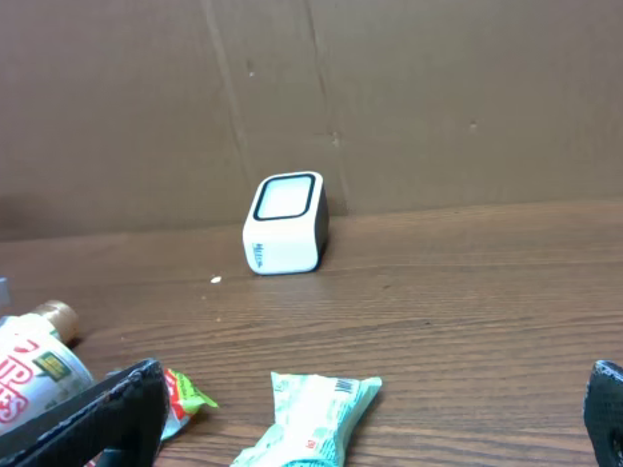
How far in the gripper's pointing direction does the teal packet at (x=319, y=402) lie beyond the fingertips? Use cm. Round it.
That'd be 14 centimeters.
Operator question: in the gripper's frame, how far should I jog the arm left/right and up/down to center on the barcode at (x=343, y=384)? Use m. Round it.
To line the gripper up with the barcode at (x=343, y=384) in its own frame, it should move 0.02 meters to the left and 0.15 meters down.
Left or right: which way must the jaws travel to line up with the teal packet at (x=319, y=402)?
Going by the photo, left.
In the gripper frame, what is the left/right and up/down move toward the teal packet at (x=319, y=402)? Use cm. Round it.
You'd move 4 centimeters to the left and 16 centimeters down.
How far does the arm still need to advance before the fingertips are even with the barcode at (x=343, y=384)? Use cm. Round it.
It's 16 centimeters.
